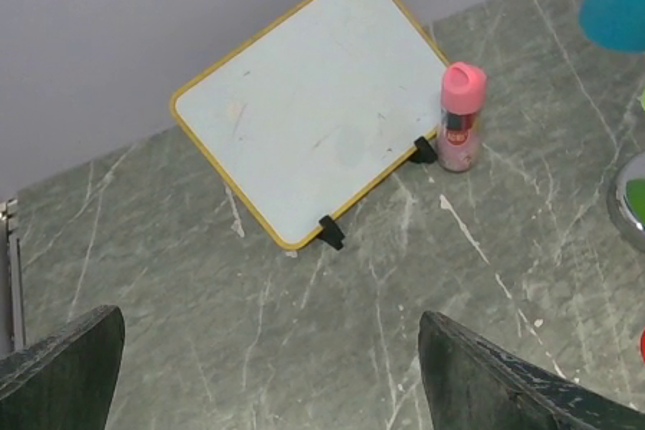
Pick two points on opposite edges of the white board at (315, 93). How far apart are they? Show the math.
Physical span ≈ 20.7 cm
Edge pixels: (265, 32), (383, 177)
Apparent span = sqrt((383 - 265)^2 + (177 - 32)^2) = 187 px
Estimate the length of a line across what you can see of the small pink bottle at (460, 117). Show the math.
Physical span ≈ 3.5 cm
Edge pixels: (442, 115), (477, 119)
Apparent span = sqrt((477 - 442)^2 + (119 - 115)^2) = 35 px
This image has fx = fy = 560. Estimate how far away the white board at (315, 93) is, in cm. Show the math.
Depth = focal length * physical span / apparent span = 560 * 20.7 / 187 = 62.0 cm
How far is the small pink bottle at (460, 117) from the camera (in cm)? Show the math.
Depth = focal length * physical span / apparent span = 560 * 3.5 / 35 = 56.0 cm
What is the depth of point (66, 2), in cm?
61.1
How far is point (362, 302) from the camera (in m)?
0.581
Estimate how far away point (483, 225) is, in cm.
59.7
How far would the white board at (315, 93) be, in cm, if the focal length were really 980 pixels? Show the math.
Depth = focal length * physical span / apparent span = 980 * 20.7 / 187 = 108.5 cm
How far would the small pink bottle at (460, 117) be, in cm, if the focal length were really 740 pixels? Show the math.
Depth = focal length * physical span / apparent span = 740 * 3.5 / 35 = 74.0 cm
